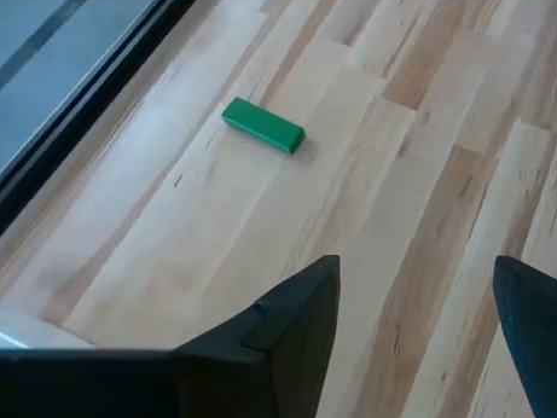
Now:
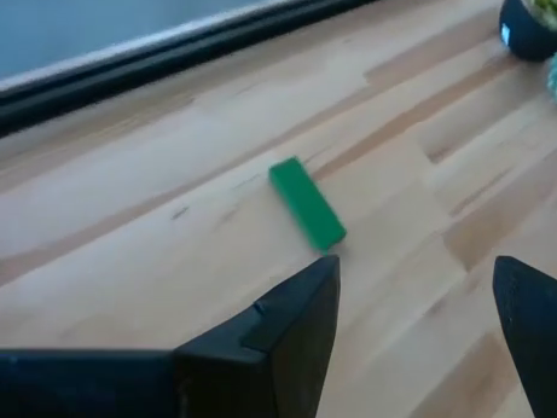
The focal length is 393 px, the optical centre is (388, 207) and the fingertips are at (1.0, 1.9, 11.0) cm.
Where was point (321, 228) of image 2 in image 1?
[283, 135]
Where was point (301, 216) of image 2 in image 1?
[263, 135]
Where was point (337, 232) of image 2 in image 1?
[295, 131]
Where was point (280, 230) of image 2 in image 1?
[255, 155]
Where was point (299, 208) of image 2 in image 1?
[261, 132]
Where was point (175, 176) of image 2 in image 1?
[161, 158]
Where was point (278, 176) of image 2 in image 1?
[234, 119]
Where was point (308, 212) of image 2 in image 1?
[267, 129]
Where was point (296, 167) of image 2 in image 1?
[242, 103]
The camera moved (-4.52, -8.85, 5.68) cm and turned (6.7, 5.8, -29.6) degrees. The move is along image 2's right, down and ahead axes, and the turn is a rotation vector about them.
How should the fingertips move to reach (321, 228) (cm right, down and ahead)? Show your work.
Match in image 1: (283, 135)
Lens distortion: small
Without the rotation = (283, 135) rotated by (-6.7, -5.8, 29.6) degrees = (282, 126)
Disparity in y = 126 - 228 = -102 px
Pixels from centre = 126 - 207 = -81 px
Depth = (focal length × move down - pixels from centre × move ahead) / disparity = (393 × (-8.85) - (-81) × 5.68) / (-102) = (-3478.05 - (-460.08)) / (-102) = -3017.97 / (-102) = 29.6 cm
Right of the camera = (x - centre x) × depth / focal length = (321 - 388) × 29.6 / 393 = -5.0 cm
Down from the camera = (y - centre y) × depth / focal length = (228 - 207) × 29.6 / 393 = 1.6 cm
Offset = (right, down, depth) - fingertips = (-5.0, 1.6, 29.6) - (1.0, 1.9, 11.0) = (-6.0, -0.3, 18.6) cm
Between the fingers? no
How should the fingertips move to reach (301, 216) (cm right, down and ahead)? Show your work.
Match in image 1: (263, 135)
Lens distortion: small
Without the rotation = (263, 135) rotated by (-6.7, -5.8, 29.6) degrees = (264, 116)
Disparity in y = 116 - 216 = -100 px
Pixels from centre = 116 - 207 = -91 px
Depth = (focal length × move down - pixels from centre × move ahead) / disparity = (393 × (-8.85) - (-91) × 5.68) / (-100) = (-3478.05 - (-516.88)) / (-100) = -2961.17 / (-100) = 29.6 cm
Right of the camera = (x - centre x) × depth / focal length = (301 - 388) × 29.6 / 393 = -6.6 cm
Down from the camera = (y - centre y) × depth / focal length = (216 - 207) × 29.6 / 393 = 0.7 cm
Offset = (right, down, depth) - fingertips = (-6.6, 0.7, 29.6) - (1.0, 1.9, 11.0) = (-7.6, -1.2, 18.6) cm
Between the fingers? no
